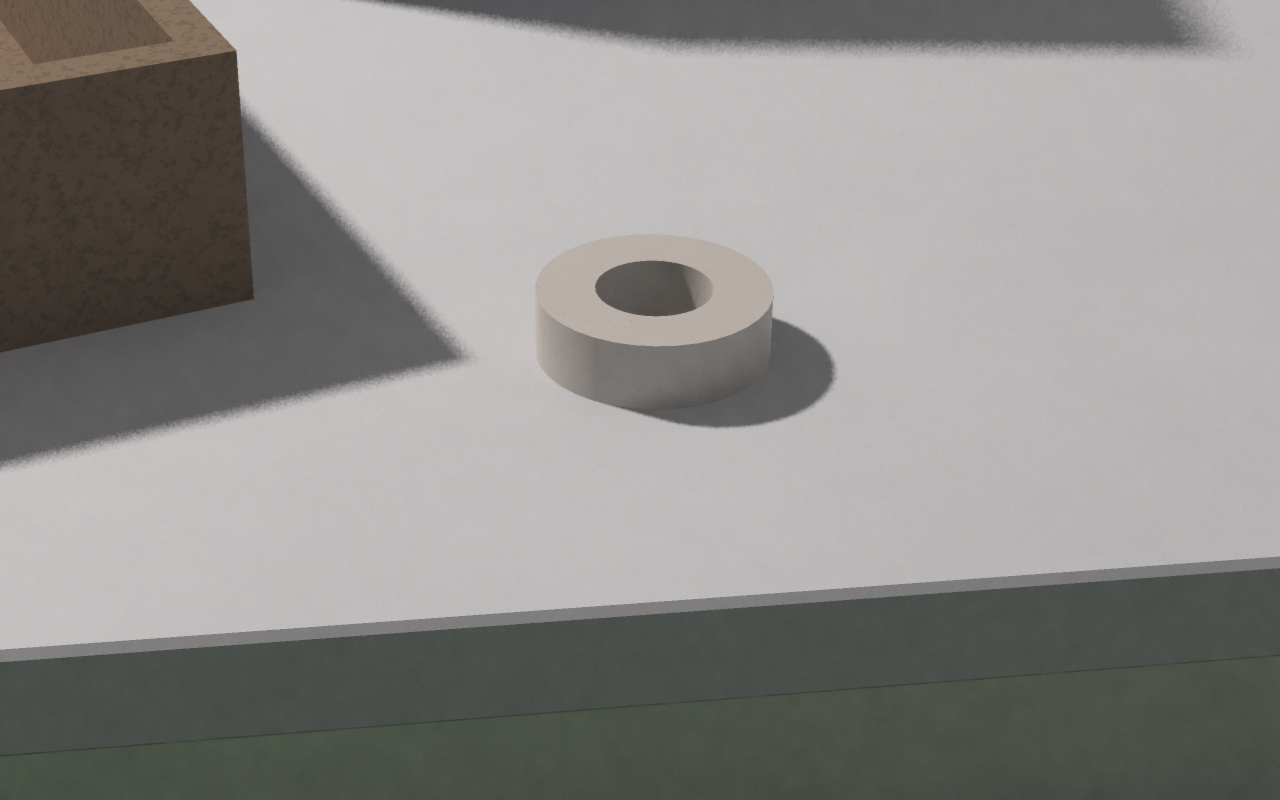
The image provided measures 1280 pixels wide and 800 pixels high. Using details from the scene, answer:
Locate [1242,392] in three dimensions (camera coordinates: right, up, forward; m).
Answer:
(0.161, 0.002, 0.655)

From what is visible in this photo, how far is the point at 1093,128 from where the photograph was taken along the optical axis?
2.631 ft

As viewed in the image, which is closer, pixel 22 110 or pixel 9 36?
pixel 22 110

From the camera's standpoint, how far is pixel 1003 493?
0.61 meters

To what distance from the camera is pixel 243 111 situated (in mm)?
801

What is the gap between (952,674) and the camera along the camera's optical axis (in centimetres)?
58.9

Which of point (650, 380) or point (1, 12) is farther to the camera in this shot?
point (1, 12)

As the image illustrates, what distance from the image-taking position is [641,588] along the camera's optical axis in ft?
1.88

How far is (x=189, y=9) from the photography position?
677mm

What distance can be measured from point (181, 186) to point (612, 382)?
131 millimetres

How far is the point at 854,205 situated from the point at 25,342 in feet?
0.82

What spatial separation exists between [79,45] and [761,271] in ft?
0.78

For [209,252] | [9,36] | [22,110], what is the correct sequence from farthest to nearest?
[9,36] > [209,252] > [22,110]

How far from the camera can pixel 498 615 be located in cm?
56.2

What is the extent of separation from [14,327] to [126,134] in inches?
2.41

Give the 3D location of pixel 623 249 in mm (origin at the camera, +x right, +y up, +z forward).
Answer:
(-5, 42, 679)

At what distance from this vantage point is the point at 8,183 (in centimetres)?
64.0

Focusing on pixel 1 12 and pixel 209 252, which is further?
pixel 1 12

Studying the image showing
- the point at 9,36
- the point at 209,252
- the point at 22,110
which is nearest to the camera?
the point at 22,110

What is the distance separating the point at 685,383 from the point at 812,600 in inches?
3.52

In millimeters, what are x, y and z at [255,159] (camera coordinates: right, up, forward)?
(-121, 75, 770)

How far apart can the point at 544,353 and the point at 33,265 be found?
0.14 meters

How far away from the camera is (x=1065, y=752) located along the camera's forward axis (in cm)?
178.1
